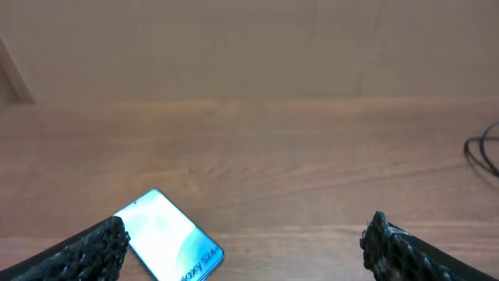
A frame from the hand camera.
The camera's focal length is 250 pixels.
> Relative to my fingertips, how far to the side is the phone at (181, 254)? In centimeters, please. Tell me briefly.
Around 8.2 cm to the left.
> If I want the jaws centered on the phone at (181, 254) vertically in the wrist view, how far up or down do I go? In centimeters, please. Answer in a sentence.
Offset is 18.2 cm down.
